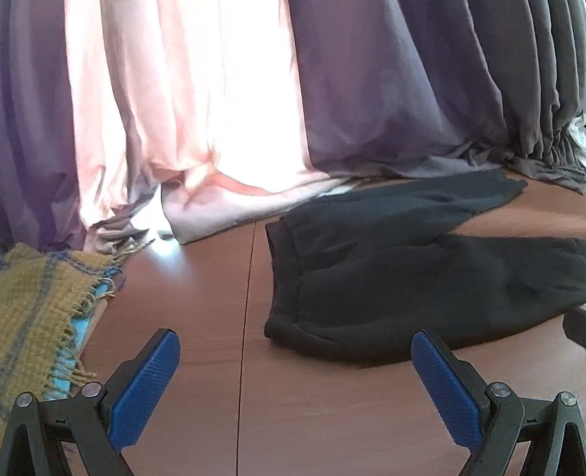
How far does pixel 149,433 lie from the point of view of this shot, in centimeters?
22.7
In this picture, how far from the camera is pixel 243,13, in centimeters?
34.1
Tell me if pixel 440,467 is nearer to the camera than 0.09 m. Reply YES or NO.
NO
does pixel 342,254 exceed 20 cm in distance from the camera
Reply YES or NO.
YES
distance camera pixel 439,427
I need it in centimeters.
18.9
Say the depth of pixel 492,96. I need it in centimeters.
42.5
